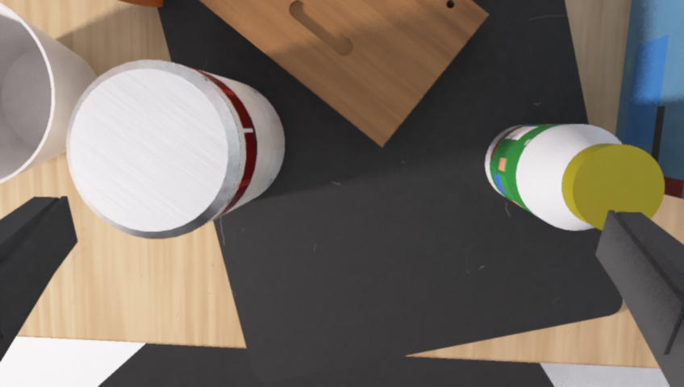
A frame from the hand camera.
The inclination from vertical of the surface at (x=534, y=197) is 18 deg.
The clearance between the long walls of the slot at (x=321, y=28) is 9 millimetres.
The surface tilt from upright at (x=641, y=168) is 90 deg.
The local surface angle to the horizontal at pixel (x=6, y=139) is 78 deg.
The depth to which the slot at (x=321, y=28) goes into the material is 3 millimetres.
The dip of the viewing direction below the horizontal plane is 82 deg.
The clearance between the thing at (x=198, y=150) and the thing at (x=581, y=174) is 116 millimetres.
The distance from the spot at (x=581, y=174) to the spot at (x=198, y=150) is 144 millimetres.
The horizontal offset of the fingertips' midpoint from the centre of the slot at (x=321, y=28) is 74 millimetres.
